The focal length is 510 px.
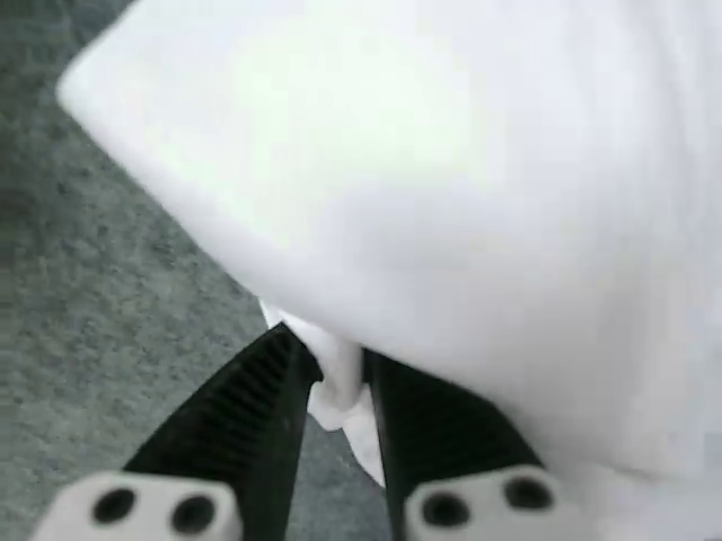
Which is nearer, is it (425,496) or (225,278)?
(425,496)

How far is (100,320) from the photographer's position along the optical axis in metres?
0.142

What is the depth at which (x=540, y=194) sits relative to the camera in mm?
112

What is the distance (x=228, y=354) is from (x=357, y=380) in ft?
0.132

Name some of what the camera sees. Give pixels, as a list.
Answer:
- white shirt [451, 192]

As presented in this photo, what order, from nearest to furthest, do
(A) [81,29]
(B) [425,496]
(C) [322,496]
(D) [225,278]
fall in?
1. (B) [425,496]
2. (A) [81,29]
3. (D) [225,278]
4. (C) [322,496]

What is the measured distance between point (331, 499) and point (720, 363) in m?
0.120

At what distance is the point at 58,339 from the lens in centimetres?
14.6

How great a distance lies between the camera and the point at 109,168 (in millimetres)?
120

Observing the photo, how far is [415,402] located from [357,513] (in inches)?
3.64

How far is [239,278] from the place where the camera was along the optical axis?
127 mm

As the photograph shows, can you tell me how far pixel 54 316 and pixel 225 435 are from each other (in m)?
0.081

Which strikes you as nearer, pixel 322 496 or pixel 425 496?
pixel 425 496

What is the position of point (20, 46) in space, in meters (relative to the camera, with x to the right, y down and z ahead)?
(-0.071, -0.046, 0.108)

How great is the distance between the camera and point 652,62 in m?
0.102

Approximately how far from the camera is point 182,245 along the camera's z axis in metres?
0.128

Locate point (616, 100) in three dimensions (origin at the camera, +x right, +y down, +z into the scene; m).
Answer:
(0.053, -0.033, 0.105)

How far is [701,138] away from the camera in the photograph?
0.107 meters
